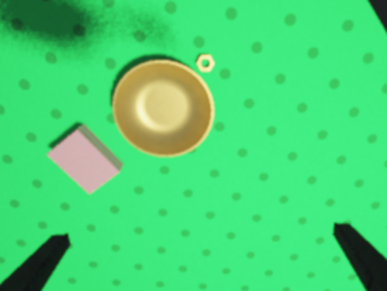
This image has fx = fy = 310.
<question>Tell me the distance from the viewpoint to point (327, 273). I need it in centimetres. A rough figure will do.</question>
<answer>about 54 centimetres</answer>
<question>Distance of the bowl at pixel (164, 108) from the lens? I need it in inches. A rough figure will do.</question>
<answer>about 17 inches</answer>
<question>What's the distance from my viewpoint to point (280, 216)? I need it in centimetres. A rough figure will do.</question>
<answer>about 49 centimetres</answer>
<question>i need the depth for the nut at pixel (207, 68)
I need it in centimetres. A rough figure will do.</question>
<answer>about 40 centimetres</answer>
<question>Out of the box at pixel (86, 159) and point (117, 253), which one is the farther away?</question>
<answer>point (117, 253)</answer>
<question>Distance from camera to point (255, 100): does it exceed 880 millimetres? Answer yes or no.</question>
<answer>no</answer>
